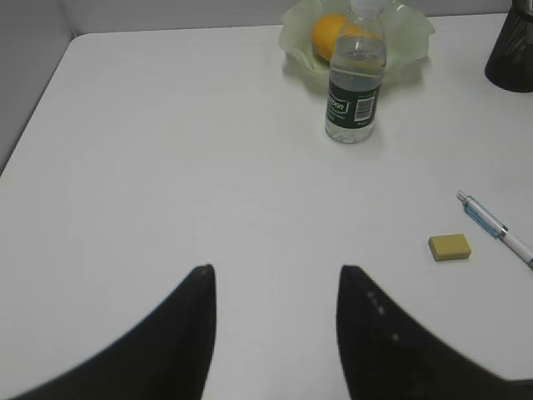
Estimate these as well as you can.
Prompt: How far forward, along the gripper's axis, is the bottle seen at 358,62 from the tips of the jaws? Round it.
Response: ~34 cm

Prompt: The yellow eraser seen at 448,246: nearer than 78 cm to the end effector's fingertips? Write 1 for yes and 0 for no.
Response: 1

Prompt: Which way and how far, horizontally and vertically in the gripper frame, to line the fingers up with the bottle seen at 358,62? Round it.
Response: 9 cm right; 4 cm up

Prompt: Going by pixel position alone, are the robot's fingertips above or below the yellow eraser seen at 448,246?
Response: below

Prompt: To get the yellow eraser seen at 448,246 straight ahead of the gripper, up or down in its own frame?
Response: down

